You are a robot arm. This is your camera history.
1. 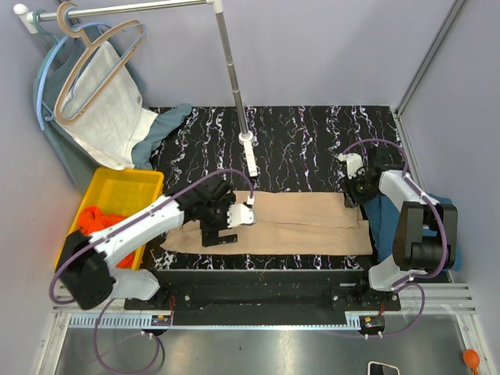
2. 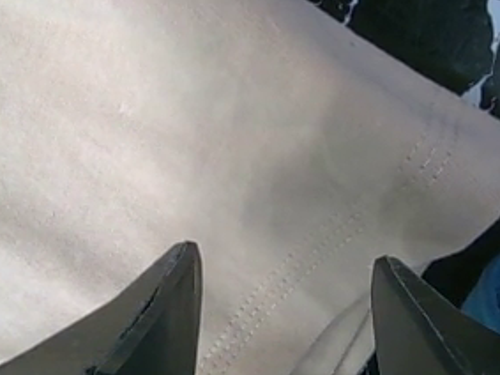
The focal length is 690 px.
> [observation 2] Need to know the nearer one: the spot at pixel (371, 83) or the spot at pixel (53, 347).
the spot at pixel (53, 347)
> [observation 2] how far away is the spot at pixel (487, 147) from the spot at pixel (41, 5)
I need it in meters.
about 0.107 metres
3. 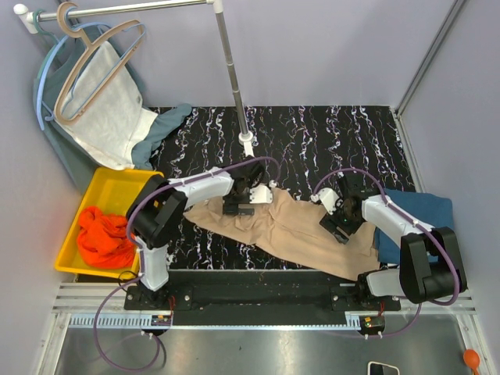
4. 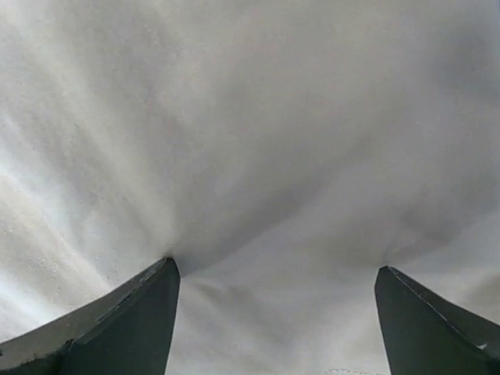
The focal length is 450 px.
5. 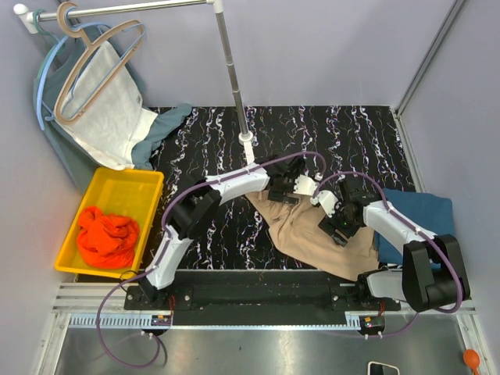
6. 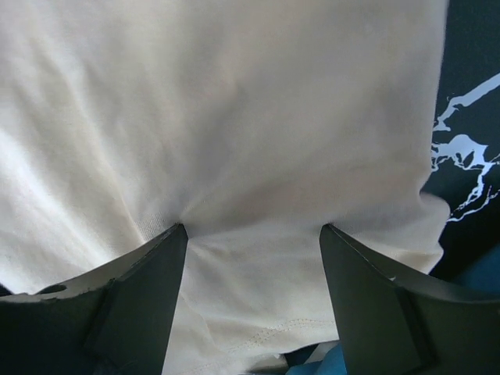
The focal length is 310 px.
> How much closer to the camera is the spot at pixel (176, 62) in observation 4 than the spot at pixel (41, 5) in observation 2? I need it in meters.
0.040 metres
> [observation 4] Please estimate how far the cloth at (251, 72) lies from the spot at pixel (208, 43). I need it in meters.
about 0.013 metres
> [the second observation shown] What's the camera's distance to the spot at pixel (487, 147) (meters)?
about 0.160 metres
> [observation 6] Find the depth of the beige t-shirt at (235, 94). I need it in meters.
about 0.116 metres
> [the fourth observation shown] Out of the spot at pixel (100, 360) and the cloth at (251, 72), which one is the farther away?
the cloth at (251, 72)
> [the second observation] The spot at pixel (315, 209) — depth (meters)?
about 0.173 metres
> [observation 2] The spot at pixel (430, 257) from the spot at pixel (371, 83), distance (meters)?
about 0.047 metres
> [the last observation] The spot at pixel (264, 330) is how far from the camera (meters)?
about 0.189 metres
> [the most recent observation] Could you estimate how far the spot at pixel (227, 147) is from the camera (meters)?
about 0.127 metres
